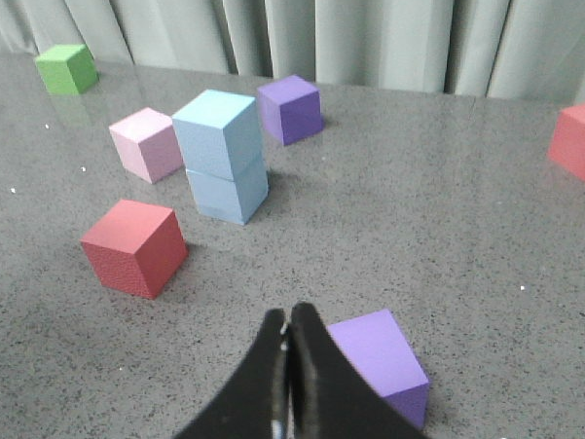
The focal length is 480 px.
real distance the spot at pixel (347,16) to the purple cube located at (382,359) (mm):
543
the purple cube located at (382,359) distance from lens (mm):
309
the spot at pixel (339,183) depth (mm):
555
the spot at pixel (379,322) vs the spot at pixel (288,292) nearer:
spot at pixel (379,322)
